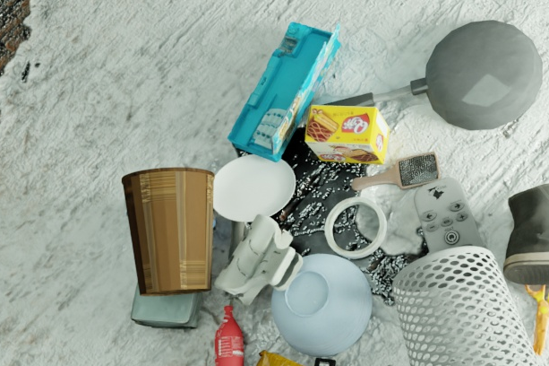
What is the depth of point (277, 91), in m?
1.237
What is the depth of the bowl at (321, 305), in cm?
116.2
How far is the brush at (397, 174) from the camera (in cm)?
122.2
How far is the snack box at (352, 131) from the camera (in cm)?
122.6
